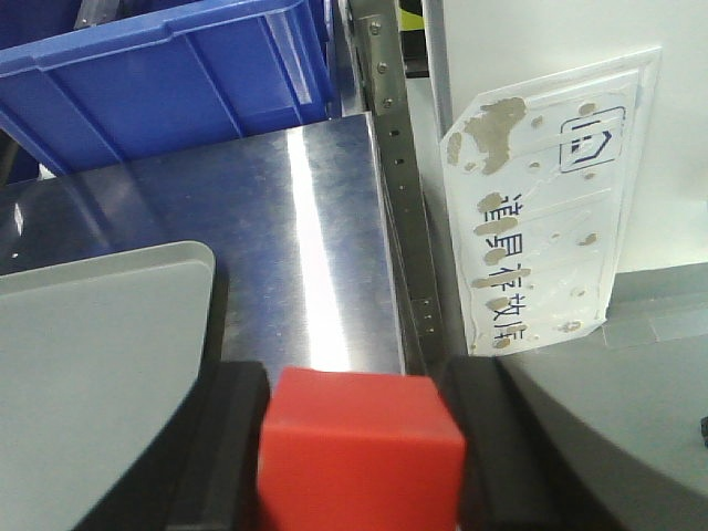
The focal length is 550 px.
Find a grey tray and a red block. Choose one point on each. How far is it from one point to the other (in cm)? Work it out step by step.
Grey tray: at (102, 334), depth ≈ 42.4 cm
Red block: at (362, 450), depth ≈ 8.7 cm
Difference across the image ≈ 20.0 cm
Depth difference = 42.4 - 8.7 = 33.7 cm
Straight-line distance = √(difference across the image² + depth difference²) = √(20.0² + 33.7²) = 39.2 cm
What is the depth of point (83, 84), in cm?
51.6
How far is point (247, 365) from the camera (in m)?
0.107
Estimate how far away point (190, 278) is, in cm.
44.3
